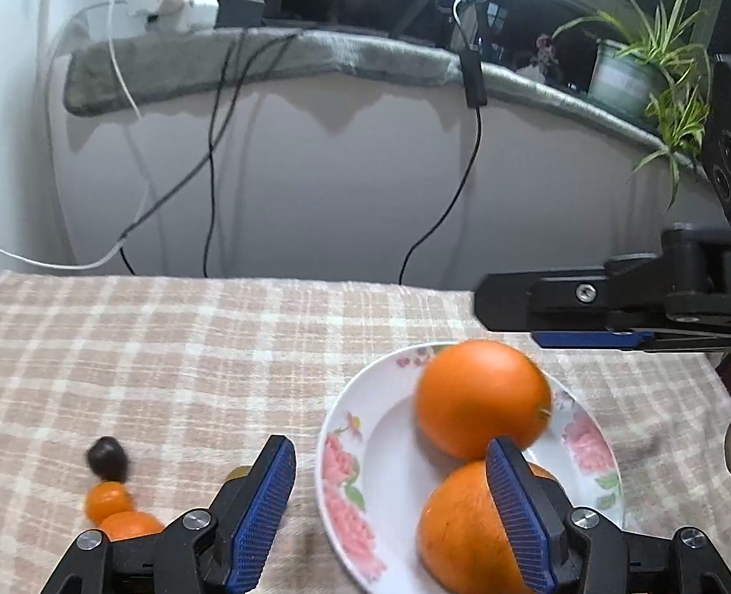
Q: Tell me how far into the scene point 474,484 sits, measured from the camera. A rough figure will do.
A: About 15 cm.
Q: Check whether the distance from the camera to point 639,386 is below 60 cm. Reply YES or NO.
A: YES
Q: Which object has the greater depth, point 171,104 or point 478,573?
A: point 171,104
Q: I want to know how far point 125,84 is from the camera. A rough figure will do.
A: It's 31 cm away.
